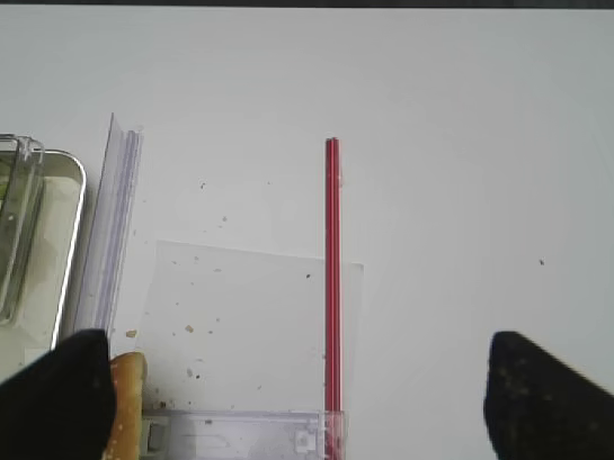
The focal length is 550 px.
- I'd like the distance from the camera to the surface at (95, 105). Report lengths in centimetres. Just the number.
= 46.5
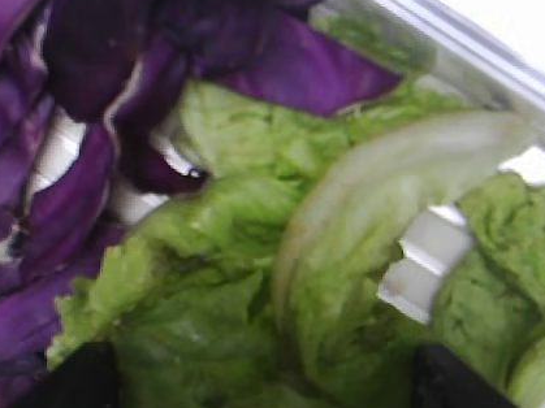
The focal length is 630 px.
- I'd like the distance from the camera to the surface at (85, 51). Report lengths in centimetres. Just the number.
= 11.8
